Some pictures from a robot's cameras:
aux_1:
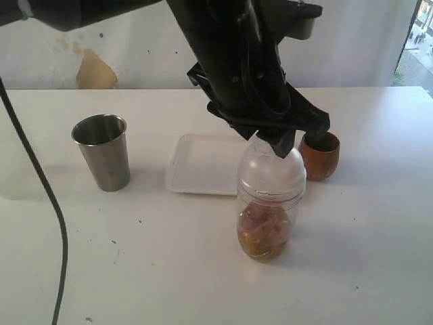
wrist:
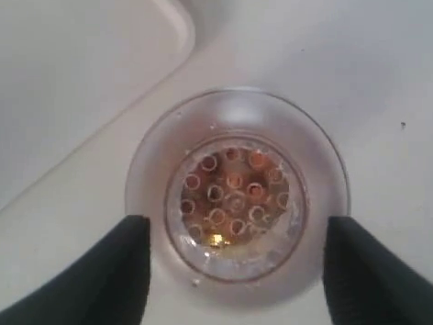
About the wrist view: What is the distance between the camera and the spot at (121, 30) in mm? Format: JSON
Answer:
{"answer_mm": 341}
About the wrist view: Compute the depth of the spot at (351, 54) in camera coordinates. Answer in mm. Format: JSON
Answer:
{"answer_mm": 349}
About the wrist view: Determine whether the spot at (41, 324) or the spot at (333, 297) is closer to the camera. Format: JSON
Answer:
{"answer": "spot at (41, 324)"}
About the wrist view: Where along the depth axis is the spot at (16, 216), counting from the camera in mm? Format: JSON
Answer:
{"answer_mm": 338}
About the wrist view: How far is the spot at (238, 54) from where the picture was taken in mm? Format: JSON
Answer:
{"answer_mm": 346}
